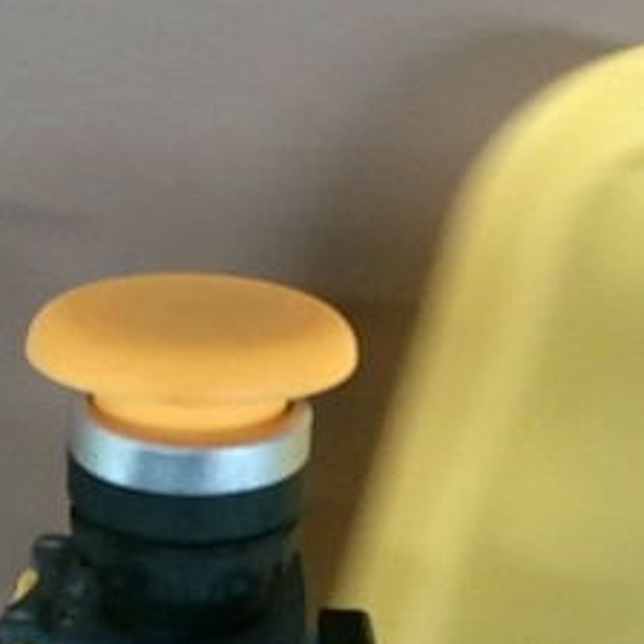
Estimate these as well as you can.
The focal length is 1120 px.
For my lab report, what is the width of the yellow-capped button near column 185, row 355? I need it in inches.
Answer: Looks like 1.5 in.
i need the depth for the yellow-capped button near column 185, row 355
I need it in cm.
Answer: The depth is 12.8 cm.
